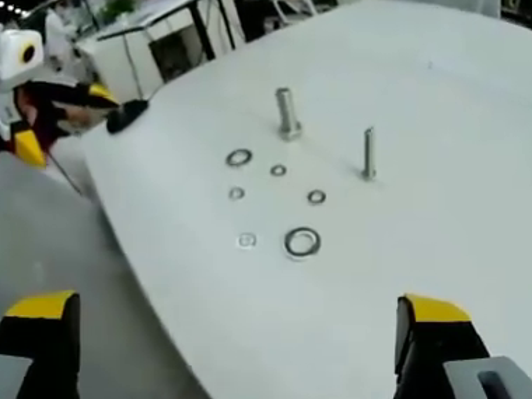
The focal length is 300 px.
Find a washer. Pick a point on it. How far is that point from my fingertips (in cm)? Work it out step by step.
Where the fingertips would meet: pixel (232, 305), depth ≈ 12.5 cm
Washer: pixel (303, 241), depth ≈ 25.8 cm
Ahead = object depth - fingertip depth = 25.8 - 12.5 = 13.3 cm
Right of the fingertips ≈ 6.8 cm
Down from the fingertips ≈ 0.3 cm
Distance = √(ahead² + right² + down²) = √(13.3² + 6.8² + 0.3²) = 14.9 cm
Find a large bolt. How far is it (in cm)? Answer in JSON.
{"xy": [290, 128], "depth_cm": 37.3}
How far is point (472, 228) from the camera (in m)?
0.198
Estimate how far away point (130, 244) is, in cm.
31.7
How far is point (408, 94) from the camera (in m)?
0.384
